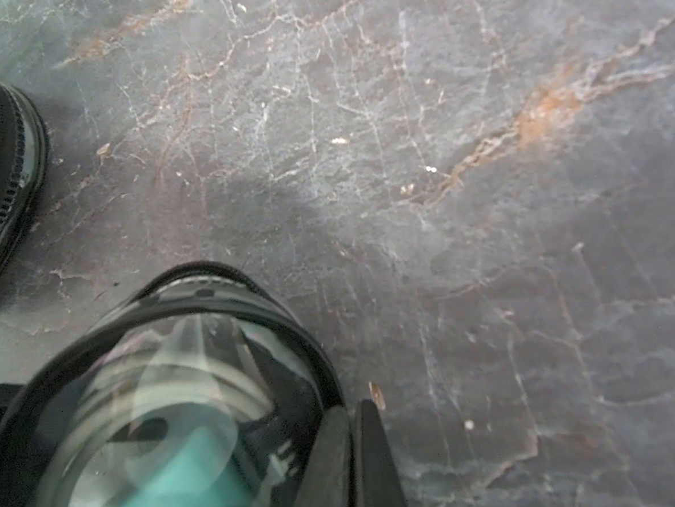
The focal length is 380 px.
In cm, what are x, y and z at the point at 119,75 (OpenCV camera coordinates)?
(-8.3, -6.4, 14.3)

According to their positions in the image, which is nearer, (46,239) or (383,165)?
(383,165)

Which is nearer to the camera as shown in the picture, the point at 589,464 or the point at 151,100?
the point at 589,464

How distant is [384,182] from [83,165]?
0.122 metres

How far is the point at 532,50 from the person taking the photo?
9.1 cm

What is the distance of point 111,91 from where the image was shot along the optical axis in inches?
5.69

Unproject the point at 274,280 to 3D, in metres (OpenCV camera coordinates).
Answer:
(-0.020, 0.007, 0.121)

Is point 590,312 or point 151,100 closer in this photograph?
point 590,312

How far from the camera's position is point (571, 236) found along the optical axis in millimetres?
90

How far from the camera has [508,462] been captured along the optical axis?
98mm

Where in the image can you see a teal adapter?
[174, 486]

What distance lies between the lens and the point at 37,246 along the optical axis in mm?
162

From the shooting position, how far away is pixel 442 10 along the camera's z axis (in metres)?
0.099

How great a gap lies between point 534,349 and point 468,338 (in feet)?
0.050

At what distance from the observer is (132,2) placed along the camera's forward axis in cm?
13.9

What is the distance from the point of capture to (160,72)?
13.5cm

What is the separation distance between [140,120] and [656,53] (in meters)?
0.156

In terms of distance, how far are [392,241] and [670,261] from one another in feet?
0.207
